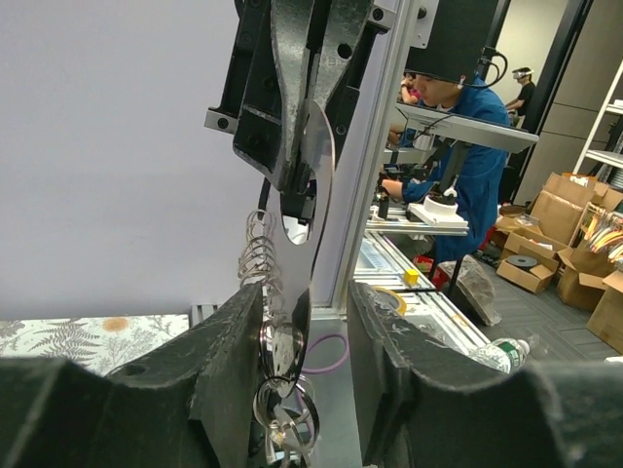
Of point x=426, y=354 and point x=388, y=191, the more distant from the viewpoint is point x=388, y=191.
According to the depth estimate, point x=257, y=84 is 215 mm from the camera.
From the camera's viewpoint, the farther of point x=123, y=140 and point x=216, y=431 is point x=123, y=140.
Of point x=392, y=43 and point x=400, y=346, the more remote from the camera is point x=392, y=43.
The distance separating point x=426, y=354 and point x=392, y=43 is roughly 697 mm.
